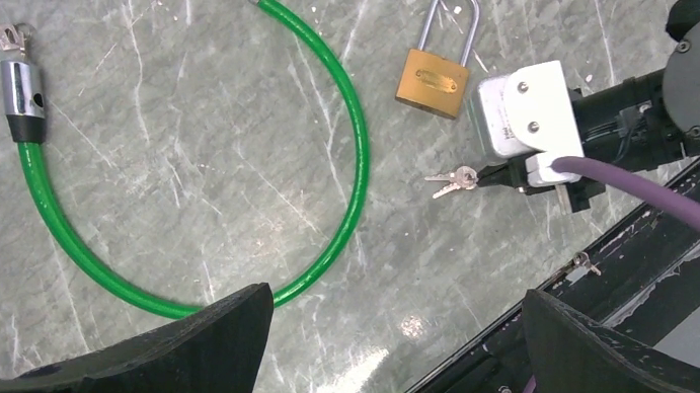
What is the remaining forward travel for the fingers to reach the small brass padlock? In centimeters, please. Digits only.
26.7

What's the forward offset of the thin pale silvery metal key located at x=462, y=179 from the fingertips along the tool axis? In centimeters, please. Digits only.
21.7

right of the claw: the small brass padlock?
yes

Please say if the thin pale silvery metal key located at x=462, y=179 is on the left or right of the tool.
right

